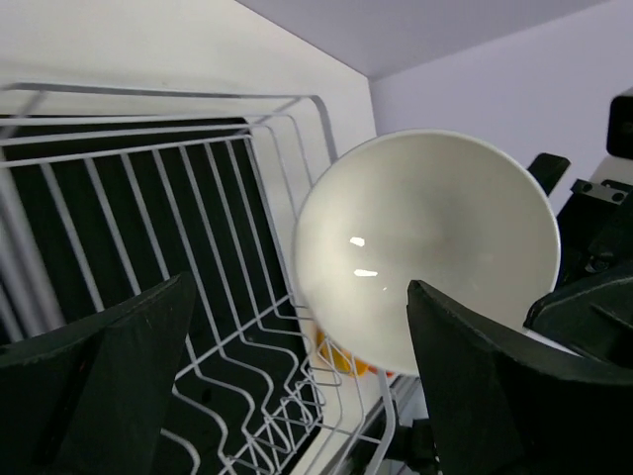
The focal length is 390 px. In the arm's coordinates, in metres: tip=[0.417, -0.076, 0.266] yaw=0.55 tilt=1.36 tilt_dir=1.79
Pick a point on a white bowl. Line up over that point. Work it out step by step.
White bowl: pixel (433, 207)
Where the gripper would land: (52, 312)
Gap right in the image ≈ 0.058 m
Gap up in the image ≈ 0.044 m
Image right, in the arm's axes = (cos(yaw), sin(yaw)) = (cos(0.55), sin(0.55)) = (0.853, 0.523)
Image up, in the arm's axes = (-sin(yaw), cos(yaw)) = (-0.523, 0.853)
Move = gap right · image right + gap up · image up = 0.058 · (0.853, 0.523) + 0.044 · (-0.523, 0.853) = (0.026, 0.068) m
Target = tip + move = (0.417, -0.076) + (0.026, 0.068) = (0.443, -0.008) m
Distance to move = √(0.026² + 0.068²) = 0.073 m
Already lined up (within 0.02 m)? 0.073 ≥ 0.02, so no
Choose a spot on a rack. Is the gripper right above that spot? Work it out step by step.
Rack: pixel (313, 413)
Where the gripper would land: (52, 312)
Gap right in the image ≈ 0.330 m
Gap up in the image ≈ -0.093 m
Image right, in the arm's axes = (cos(yaw), sin(yaw)) = (cos(0.55), sin(0.55)) = (0.853, 0.523)
Image up, in the arm's axes = (-sin(yaw), cos(yaw)) = (-0.523, 0.853)
Move = gap right · image right + gap up · image up = 0.330 · (0.853, 0.523) + (-0.093) · (-0.523, 0.853) = (0.330, 0.093) m
Target = tip + move = (0.417, -0.076) + (0.330, 0.093) = (0.747, 0.017) m
Distance to move = √(0.330² + 0.093²) = 0.343 m
Lined up (within 0.02 m)? 0.343 ≥ 0.02, so no
